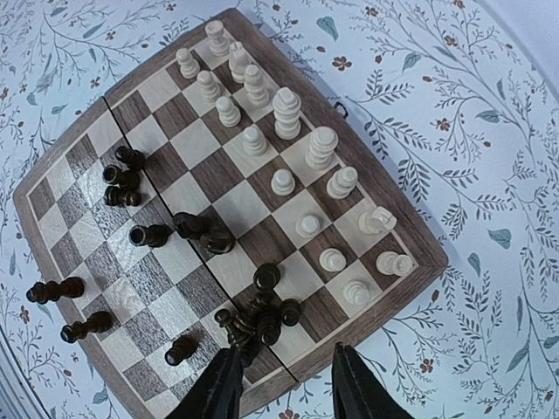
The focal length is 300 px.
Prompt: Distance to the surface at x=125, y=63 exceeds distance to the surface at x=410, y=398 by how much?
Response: 0.044 metres

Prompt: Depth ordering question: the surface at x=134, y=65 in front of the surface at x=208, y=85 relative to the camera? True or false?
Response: false

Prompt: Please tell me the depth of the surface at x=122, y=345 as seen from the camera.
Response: 0.195 metres

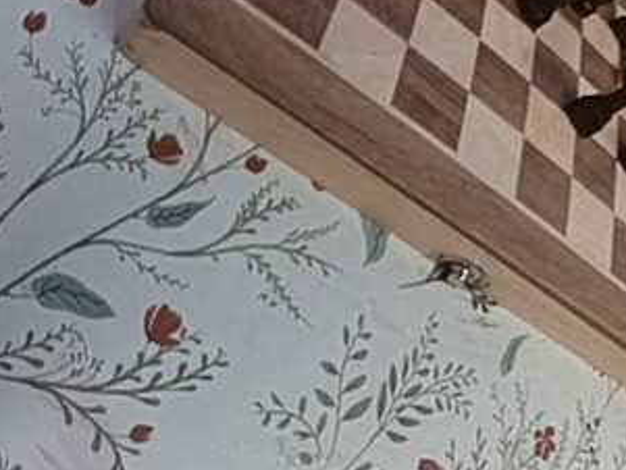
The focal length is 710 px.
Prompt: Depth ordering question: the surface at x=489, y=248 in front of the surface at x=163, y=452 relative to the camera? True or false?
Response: false

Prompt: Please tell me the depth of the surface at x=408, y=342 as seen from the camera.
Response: 0.238 metres

